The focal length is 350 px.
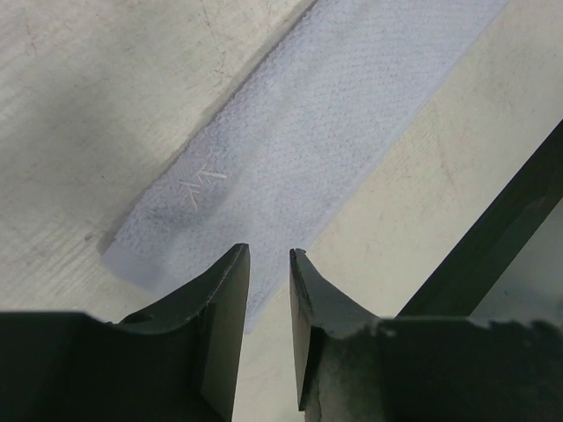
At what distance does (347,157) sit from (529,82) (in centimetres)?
25.0

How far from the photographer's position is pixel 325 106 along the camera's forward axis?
22.2cm

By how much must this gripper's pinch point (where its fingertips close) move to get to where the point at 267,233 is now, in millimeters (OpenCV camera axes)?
(-3, -5, 80)

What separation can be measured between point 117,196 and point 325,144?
132 millimetres

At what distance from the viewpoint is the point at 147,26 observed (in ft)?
0.511

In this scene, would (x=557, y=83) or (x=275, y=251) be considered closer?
(x=275, y=251)

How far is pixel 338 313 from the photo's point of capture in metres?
0.077

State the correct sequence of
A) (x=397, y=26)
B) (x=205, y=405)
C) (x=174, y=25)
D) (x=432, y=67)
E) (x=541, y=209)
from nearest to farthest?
(x=205, y=405) < (x=174, y=25) < (x=397, y=26) < (x=432, y=67) < (x=541, y=209)

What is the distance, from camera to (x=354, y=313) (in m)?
0.078

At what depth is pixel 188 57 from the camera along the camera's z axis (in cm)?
16.9

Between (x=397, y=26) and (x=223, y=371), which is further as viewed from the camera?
(x=397, y=26)

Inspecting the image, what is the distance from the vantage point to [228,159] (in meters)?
0.197

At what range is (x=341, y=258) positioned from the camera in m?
0.278

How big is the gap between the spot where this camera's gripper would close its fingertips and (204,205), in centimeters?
6.6

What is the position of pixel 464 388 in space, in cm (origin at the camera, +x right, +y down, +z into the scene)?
(1.6, 1.5, 2.9)

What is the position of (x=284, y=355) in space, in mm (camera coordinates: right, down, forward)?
(4, 113, 277)

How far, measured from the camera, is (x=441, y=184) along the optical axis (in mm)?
322

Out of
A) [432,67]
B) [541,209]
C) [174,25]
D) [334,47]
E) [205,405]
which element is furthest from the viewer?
[541,209]

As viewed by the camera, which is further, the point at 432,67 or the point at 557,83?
the point at 557,83

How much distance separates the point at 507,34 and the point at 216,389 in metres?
0.372

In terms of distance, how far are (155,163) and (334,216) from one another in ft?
0.445

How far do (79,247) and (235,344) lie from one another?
0.342 ft

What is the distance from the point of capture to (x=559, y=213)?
513 millimetres

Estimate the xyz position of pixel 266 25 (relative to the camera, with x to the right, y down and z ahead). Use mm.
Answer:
(-7, -102, 185)

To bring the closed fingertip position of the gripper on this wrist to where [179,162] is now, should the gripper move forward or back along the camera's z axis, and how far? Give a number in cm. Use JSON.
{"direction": "forward", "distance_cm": 3.3}

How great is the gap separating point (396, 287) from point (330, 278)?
0.094m

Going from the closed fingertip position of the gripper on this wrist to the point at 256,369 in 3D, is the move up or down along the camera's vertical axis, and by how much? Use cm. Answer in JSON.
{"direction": "down", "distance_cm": 10.2}
